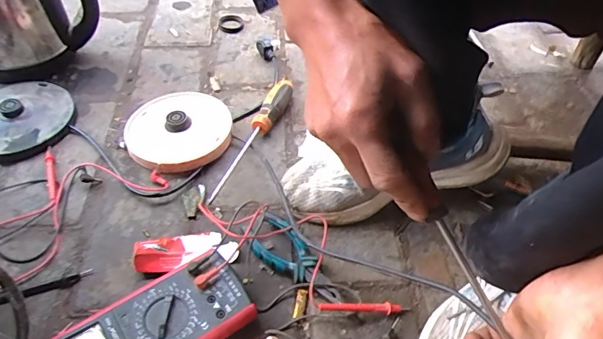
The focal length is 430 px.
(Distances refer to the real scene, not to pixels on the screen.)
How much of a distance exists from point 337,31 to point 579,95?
0.62m

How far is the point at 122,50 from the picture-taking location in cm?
76.4

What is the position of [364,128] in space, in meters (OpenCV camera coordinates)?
(0.040, -0.026, 0.275)

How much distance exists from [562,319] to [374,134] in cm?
17.5

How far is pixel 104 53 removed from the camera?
29.99 inches

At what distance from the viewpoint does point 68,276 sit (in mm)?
489

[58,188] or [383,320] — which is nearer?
[383,320]

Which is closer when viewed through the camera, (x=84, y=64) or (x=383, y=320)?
(x=383, y=320)

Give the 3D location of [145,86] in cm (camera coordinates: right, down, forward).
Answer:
(-25.1, -13.4, 70.4)

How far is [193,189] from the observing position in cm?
56.2

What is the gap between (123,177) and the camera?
1.905 feet

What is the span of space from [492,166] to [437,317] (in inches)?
7.02

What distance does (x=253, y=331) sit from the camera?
44.9 centimetres

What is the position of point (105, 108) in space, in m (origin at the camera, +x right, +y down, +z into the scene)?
(-0.300, -0.094, 0.671)

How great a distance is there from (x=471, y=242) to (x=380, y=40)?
18.1 cm

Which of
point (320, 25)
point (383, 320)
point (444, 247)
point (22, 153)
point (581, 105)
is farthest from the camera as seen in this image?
point (581, 105)

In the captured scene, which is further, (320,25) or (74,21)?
(74,21)

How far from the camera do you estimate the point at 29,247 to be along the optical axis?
1.683 ft

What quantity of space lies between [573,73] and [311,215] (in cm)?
57.9

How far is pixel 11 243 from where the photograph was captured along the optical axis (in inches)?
20.53

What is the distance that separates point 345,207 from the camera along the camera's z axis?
1.681 ft

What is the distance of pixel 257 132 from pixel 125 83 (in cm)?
26.7

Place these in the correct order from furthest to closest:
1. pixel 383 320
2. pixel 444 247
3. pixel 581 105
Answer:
pixel 581 105
pixel 444 247
pixel 383 320
